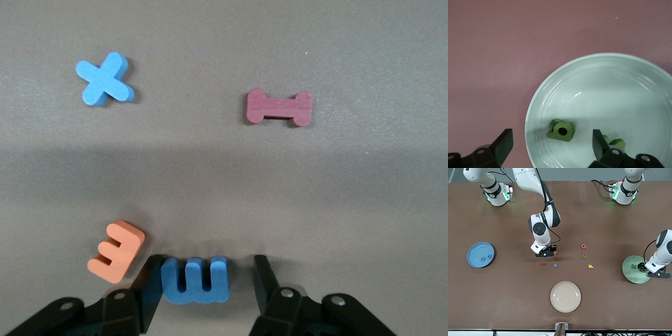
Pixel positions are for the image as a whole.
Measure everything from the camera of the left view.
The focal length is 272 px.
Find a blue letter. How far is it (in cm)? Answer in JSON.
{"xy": [195, 279], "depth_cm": 14.4}
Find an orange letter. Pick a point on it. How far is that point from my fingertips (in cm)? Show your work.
Where the fingertips would meet: pixel (207, 267), depth ≈ 16.4 cm
Orange letter: pixel (117, 250), depth ≈ 14.7 cm
Forward = object depth - fingertip depth = 14.7 - 16.4 = -1.7 cm
Right of the fingertips ≈ -4.8 cm
Down from the fingertips ≈ -1.5 cm
Straight-line distance = √(forward² + right² + down²) = √((-1.7)² + (-4.8)² + (-1.5)²) = 5.3 cm
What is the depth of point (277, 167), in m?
0.146
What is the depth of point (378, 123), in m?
0.142
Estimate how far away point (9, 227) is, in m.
0.156
